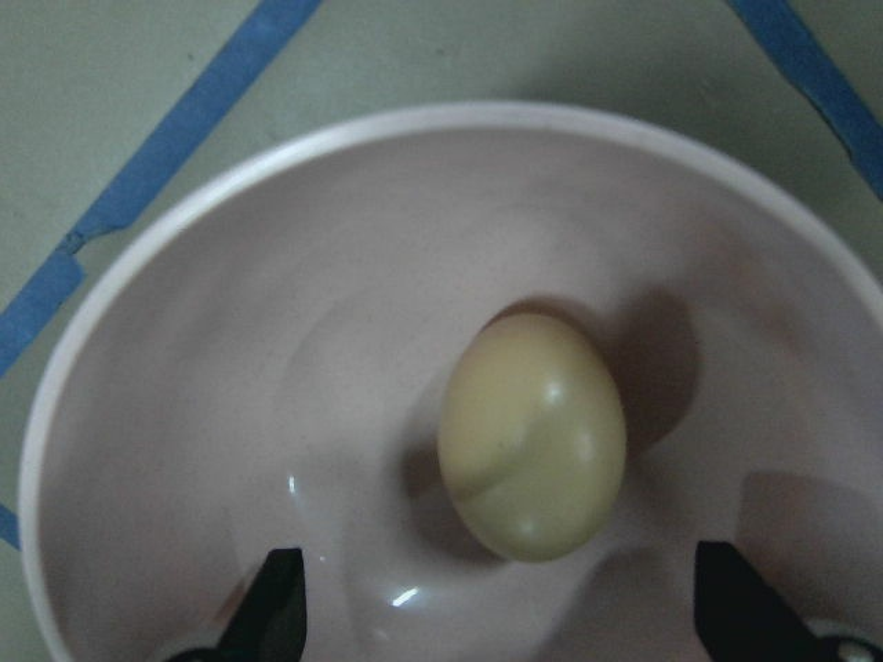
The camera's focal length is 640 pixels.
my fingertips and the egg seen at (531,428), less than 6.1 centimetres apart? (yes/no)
Yes
